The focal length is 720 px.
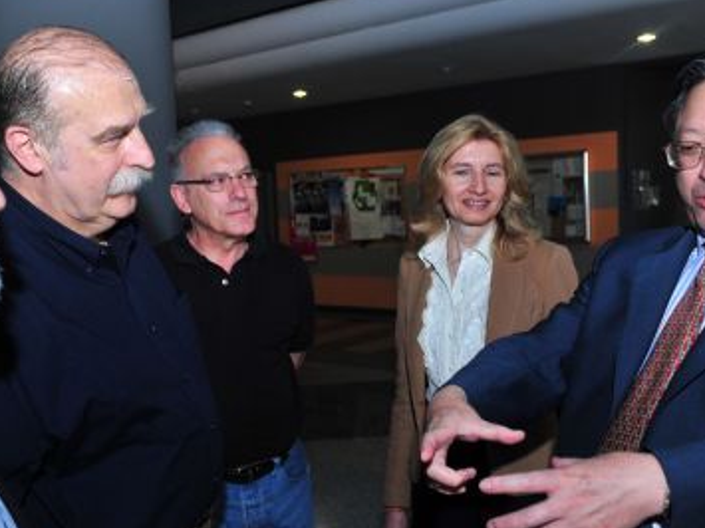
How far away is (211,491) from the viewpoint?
1.54m

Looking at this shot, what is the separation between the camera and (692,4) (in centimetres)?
514

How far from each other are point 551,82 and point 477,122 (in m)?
6.67

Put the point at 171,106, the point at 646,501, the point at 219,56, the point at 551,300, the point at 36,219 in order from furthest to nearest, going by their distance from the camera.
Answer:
1. the point at 219,56
2. the point at 171,106
3. the point at 551,300
4. the point at 36,219
5. the point at 646,501

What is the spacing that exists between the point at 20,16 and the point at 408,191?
7.55m

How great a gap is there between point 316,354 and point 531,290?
19.4 ft

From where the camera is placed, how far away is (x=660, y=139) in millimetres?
8780

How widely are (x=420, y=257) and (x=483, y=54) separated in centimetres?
487

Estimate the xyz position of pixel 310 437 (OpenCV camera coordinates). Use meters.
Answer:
(-0.30, 1.23, 5.07)

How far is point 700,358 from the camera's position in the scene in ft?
4.12

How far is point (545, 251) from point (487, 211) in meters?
0.22

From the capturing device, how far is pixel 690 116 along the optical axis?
141 cm

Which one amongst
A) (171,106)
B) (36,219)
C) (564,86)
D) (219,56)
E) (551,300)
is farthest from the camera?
(564,86)

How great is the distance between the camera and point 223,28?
22.9 ft

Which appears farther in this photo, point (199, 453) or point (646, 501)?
point (199, 453)

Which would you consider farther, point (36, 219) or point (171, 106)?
point (171, 106)

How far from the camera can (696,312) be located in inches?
53.7

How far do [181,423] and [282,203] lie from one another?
9.83 m

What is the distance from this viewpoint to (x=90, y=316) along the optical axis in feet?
4.61

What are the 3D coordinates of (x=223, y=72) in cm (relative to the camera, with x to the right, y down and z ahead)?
(-134, -198, 740)

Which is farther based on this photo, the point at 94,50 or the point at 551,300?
the point at 551,300

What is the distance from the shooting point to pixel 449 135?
2.39 metres

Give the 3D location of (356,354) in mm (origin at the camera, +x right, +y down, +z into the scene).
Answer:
(34, 997, 7971)
